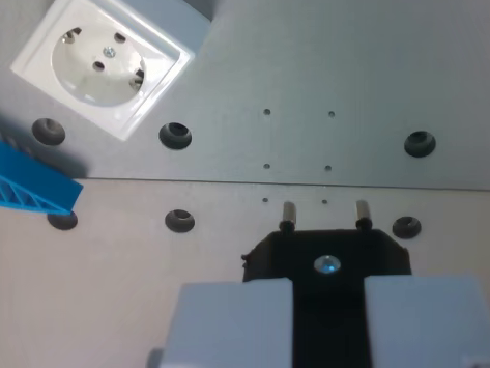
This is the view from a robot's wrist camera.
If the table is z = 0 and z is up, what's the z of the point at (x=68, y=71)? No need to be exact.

4 centimetres

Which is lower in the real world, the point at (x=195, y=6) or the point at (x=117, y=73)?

The point at (x=195, y=6)

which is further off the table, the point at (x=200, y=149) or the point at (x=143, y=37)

The point at (x=143, y=37)

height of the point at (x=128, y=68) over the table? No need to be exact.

3 centimetres

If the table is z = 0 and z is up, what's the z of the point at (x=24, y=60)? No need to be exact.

5 centimetres

